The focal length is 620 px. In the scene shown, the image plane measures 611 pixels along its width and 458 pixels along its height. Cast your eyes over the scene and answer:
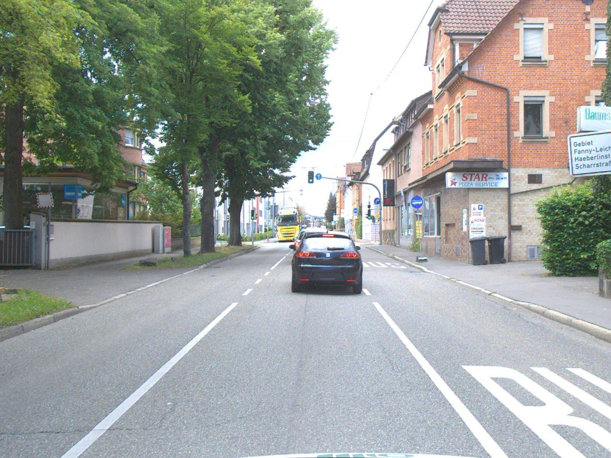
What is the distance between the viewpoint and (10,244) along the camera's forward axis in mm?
22061

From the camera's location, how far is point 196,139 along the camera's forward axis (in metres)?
27.1

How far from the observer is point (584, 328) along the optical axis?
979 cm

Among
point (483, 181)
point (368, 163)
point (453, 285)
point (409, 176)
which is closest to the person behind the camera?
point (453, 285)

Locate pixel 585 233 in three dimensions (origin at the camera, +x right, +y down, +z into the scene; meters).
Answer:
(8.25, 0.13, 17.81)

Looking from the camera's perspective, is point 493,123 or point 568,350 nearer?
point 568,350

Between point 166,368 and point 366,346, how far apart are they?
2.57m

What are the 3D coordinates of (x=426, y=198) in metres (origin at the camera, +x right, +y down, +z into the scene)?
(6.86, -1.65, 34.71)

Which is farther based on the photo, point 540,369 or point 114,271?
point 114,271

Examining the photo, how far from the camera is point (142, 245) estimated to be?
34.9 meters

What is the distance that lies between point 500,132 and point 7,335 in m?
20.7

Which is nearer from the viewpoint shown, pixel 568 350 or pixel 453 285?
pixel 568 350

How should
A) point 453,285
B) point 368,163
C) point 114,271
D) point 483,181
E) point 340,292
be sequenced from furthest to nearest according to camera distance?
point 368,163 → point 483,181 → point 114,271 → point 453,285 → point 340,292

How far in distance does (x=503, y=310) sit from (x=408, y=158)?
3044cm

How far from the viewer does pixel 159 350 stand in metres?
8.04

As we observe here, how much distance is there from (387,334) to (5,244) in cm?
1758

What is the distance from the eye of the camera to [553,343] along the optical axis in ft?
28.4

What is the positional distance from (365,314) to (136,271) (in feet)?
44.2

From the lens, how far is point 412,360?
7188 mm

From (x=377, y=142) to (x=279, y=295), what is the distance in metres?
57.9

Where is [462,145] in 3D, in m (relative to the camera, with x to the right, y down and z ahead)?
(6.75, -3.40, 26.26)

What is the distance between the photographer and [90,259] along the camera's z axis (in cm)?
2689

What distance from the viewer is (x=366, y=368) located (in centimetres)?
669
